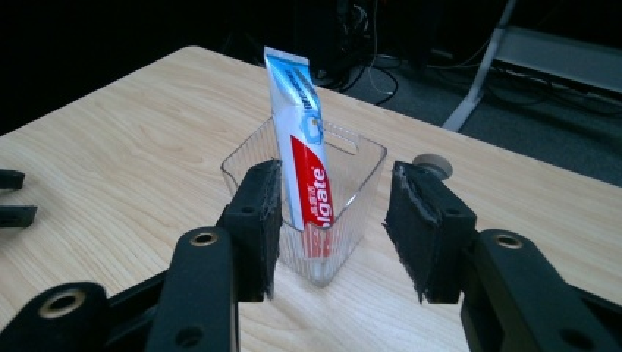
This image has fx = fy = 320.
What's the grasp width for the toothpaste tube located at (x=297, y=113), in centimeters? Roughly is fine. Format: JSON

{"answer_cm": 4}

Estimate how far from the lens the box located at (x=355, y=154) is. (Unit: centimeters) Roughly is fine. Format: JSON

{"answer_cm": 28}

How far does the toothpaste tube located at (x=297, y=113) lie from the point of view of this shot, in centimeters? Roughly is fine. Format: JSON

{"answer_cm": 26}

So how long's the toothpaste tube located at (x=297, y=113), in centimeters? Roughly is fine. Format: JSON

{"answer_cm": 18}

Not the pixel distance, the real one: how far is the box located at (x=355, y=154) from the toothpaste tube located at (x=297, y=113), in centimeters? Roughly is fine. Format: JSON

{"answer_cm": 6}

